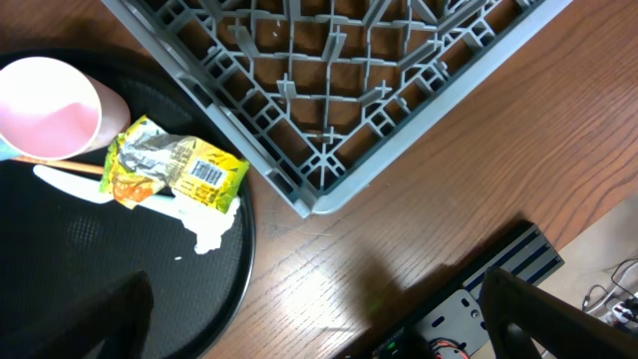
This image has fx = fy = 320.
Should the round black tray at (x=76, y=242) be moved right or left so that it lands in the horizontal middle of the photo? Answer: right
in the photo, does the thin wooden stick at (x=90, y=169) have to go down or up to get to the round black tray at (x=76, y=242)? Answer: down
Considering only horizontal position, should the thin wooden stick at (x=90, y=169) be moved right or left to be centred in the frame? Answer: right
